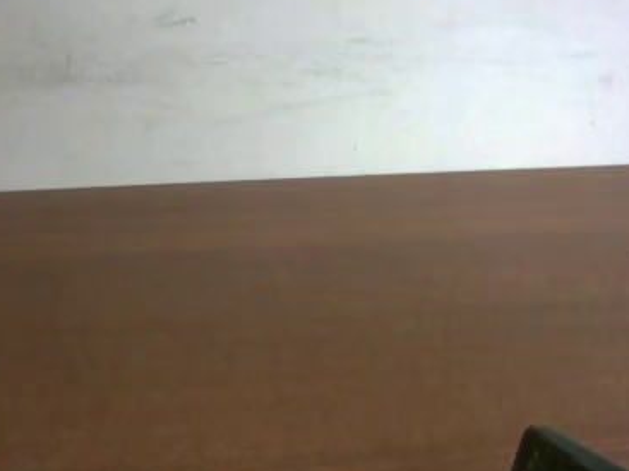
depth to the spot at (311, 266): 47 centimeters
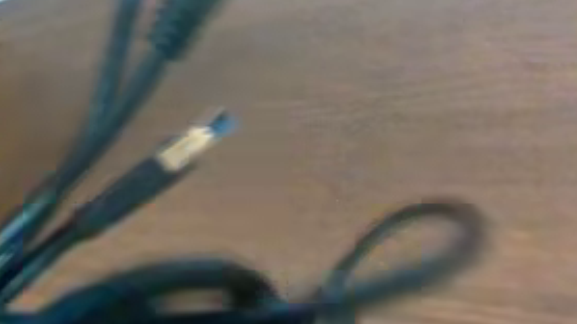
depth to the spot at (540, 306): 40 centimeters
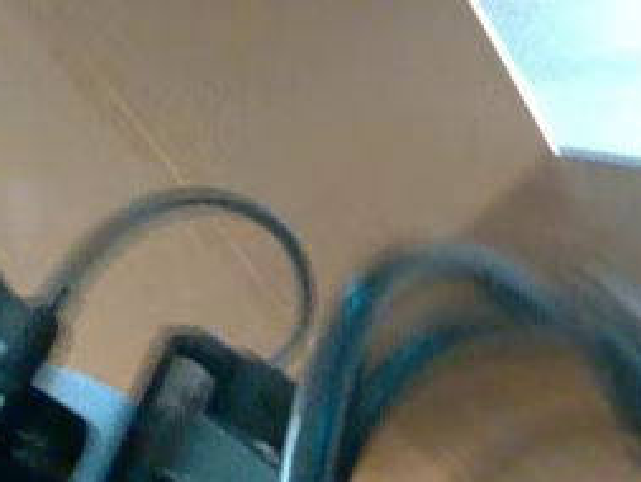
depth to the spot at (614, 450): 65 centimeters
